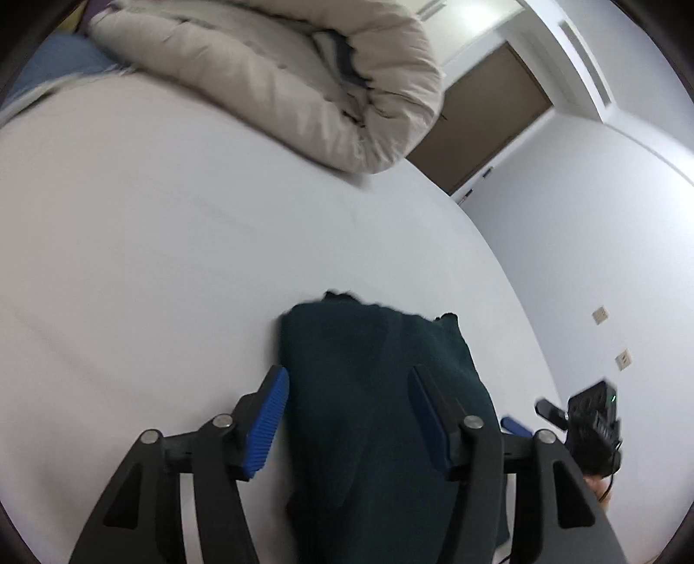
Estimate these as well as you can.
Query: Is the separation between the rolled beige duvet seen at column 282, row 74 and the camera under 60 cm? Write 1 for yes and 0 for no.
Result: 1
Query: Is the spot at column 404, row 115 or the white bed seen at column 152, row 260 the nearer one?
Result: the white bed seen at column 152, row 260
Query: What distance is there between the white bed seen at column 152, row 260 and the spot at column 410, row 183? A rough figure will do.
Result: 84 cm
